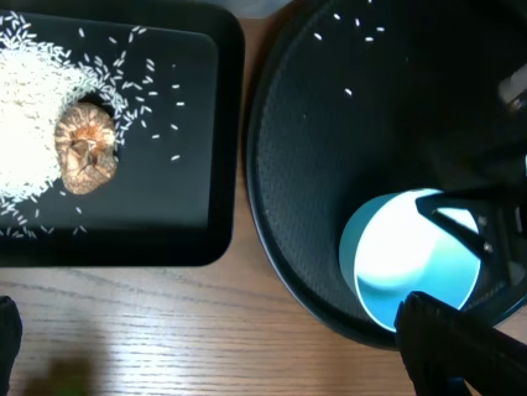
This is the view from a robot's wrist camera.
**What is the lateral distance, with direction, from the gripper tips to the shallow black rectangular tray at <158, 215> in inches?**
1.6 in left.

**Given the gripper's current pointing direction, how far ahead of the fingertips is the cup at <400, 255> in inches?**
8.8 in.

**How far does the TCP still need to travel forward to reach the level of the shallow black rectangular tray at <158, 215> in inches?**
8.0 in.

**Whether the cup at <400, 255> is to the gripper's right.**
Yes.

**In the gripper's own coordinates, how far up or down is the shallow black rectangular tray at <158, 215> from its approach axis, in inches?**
3.9 in down.

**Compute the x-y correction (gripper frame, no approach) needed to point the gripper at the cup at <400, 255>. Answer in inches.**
6.8 in right; 6.1 in down.

